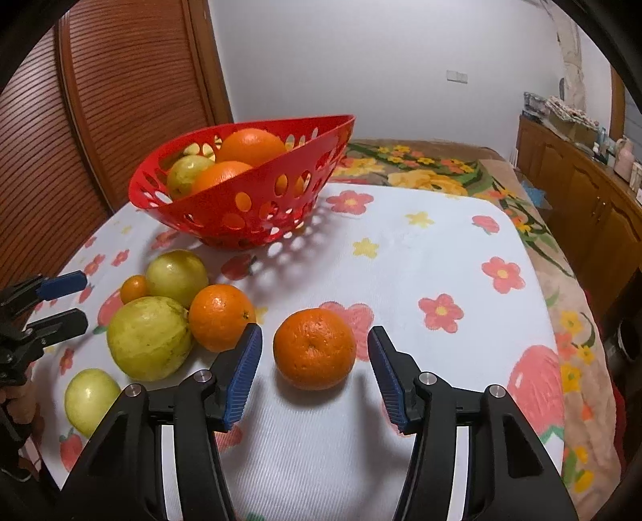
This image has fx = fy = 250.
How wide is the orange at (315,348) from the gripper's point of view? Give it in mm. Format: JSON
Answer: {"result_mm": 45}
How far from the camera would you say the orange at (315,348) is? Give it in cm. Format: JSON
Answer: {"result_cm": 11.7}
